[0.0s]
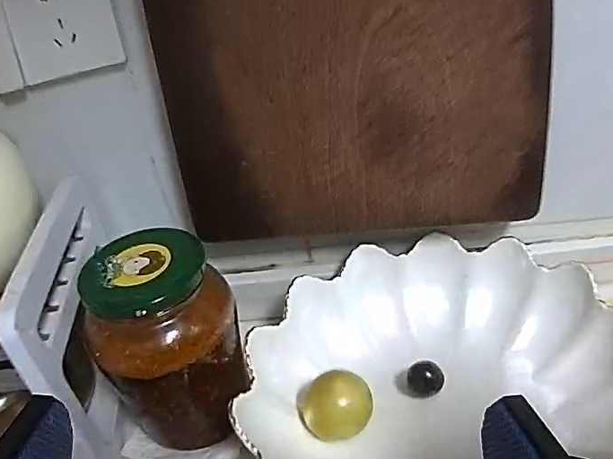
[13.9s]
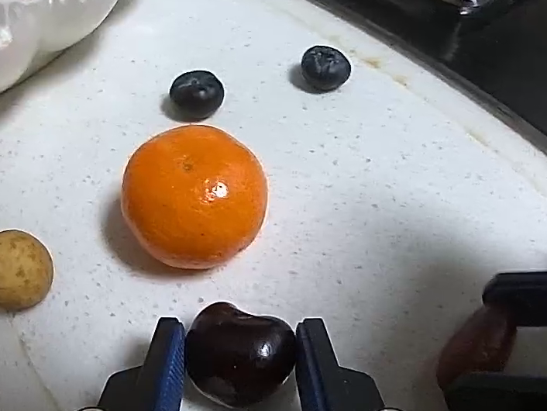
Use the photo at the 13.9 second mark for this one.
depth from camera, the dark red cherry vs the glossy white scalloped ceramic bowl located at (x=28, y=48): closer
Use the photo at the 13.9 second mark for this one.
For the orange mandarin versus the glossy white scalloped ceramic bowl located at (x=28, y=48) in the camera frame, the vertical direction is down.
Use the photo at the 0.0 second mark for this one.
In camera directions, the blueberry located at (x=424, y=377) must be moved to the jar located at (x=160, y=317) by 173 mm to the left, 51 mm up and 56 mm back.
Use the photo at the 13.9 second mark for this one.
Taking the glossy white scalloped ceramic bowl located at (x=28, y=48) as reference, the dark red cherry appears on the right side in the photo.
